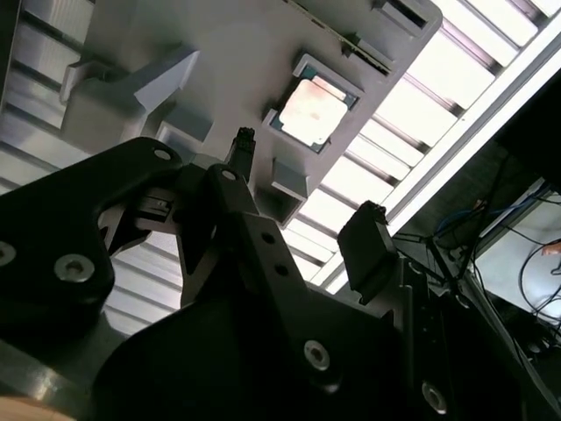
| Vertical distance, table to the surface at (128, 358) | 25.0 centimeters. |
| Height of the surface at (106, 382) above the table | 25.4 centimeters. |
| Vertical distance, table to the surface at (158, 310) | 0.0 centimeters. |
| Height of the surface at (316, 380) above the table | 25.1 centimeters. |
